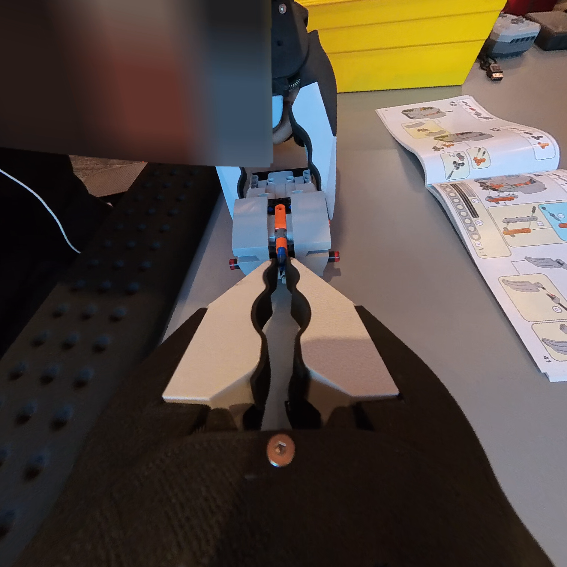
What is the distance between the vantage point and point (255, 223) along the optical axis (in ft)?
0.533

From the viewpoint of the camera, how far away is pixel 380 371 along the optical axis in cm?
7.0

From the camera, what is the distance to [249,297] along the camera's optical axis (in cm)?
10.1

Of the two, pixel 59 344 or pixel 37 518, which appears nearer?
pixel 37 518

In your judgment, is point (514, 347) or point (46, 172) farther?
point (46, 172)

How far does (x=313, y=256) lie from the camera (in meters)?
0.161

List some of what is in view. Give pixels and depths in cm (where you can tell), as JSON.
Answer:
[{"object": "open instruction booklet", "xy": [495, 227], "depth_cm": 19.8}, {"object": "black perforated mat", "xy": [90, 274], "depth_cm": 19.6}, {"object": "small blue pin", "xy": [281, 254]}, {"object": "cable plug", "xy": [495, 74]}, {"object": "yellow bin", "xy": [402, 40], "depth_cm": 32.2}]

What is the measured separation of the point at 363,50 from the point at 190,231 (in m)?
0.362

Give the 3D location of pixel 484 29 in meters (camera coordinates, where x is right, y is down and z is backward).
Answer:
(0.255, -0.322, -0.303)

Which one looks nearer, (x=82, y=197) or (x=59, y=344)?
(x=59, y=344)

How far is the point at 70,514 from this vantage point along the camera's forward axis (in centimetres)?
4.5

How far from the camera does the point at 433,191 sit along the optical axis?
232mm

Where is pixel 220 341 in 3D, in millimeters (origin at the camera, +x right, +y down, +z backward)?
(-21, 19, -81)

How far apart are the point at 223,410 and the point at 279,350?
0.355ft

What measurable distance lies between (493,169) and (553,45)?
1.268ft

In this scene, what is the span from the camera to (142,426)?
58mm

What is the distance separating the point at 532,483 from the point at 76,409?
0.242m

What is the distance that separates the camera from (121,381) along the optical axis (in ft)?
0.495
